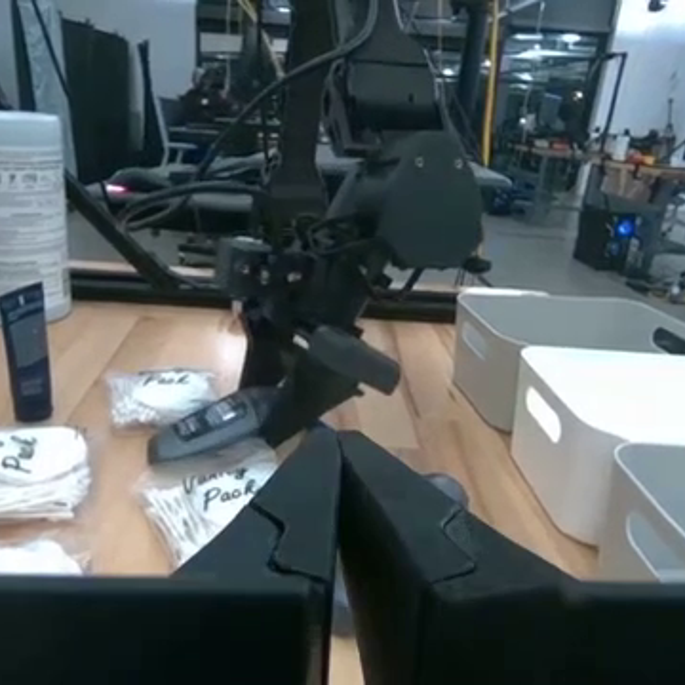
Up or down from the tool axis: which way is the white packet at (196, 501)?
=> It's down in the gripper's frame.
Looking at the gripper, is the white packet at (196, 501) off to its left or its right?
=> I'm going with left.
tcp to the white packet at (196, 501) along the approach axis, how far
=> About 8.1 inches, forward only.
